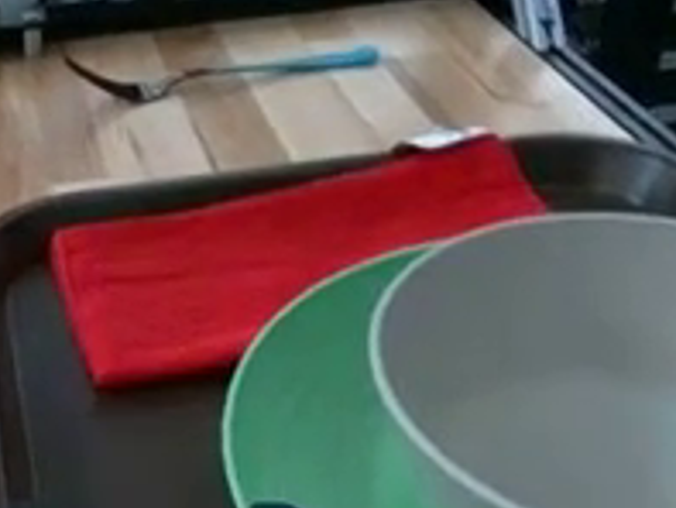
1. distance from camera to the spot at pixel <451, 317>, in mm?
About 419 mm
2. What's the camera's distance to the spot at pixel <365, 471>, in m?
About 0.415 m
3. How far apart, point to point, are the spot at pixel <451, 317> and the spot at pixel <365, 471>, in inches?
About 2.5 in
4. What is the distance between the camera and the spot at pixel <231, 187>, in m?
About 0.571 m
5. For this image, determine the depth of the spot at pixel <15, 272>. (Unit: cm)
About 51.8 cm
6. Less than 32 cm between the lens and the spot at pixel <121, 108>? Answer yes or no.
No
